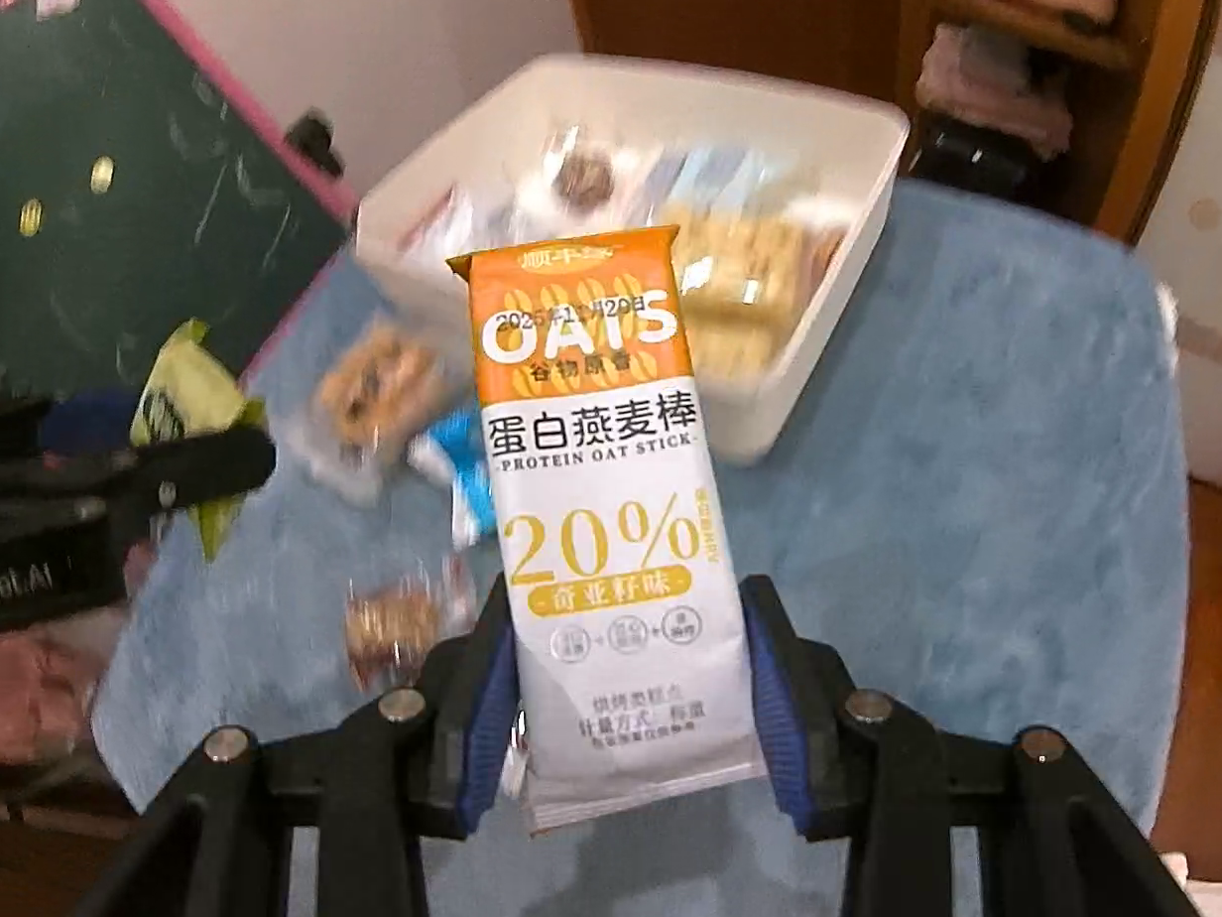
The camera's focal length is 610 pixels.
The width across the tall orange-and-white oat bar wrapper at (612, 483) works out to 4 cm.
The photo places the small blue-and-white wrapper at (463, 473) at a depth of 32 cm.
